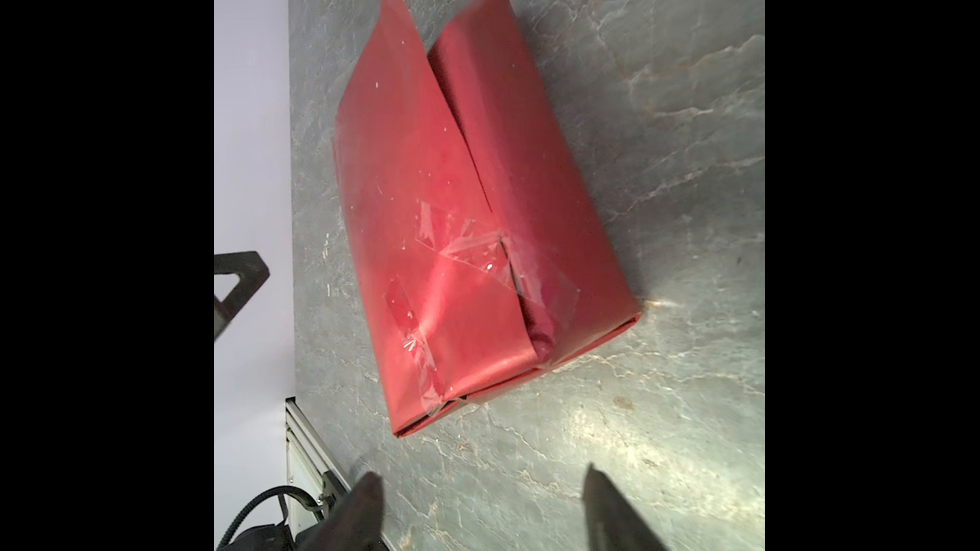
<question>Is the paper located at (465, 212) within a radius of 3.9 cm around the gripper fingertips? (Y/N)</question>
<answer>N.</answer>
